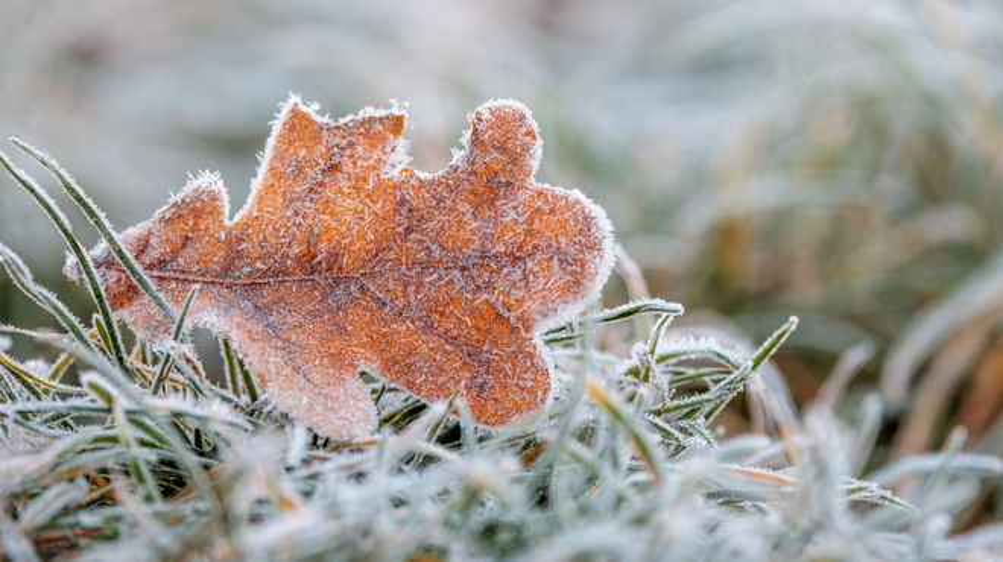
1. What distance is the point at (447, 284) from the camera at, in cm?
15.5cm
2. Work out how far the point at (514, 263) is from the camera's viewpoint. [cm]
15.3cm
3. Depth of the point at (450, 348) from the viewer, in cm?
15.6cm
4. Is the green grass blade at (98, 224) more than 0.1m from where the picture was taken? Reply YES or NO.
YES
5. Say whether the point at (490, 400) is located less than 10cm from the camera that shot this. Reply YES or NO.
NO
